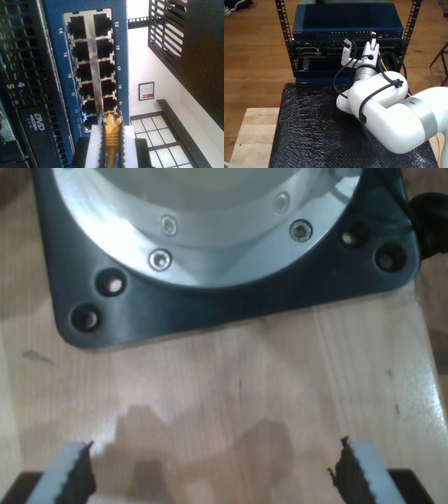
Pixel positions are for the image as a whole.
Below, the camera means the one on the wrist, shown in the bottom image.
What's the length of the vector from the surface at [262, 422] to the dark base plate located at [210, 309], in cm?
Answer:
5.0 centimetres.
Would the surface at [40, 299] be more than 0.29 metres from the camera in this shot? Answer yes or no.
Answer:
No.
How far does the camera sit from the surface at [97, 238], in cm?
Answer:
16.1 centimetres.
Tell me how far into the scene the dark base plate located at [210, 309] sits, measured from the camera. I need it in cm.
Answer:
16.9 centimetres.
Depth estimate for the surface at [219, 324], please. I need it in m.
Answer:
0.169 metres.
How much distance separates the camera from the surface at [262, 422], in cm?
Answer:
17.0 centimetres.
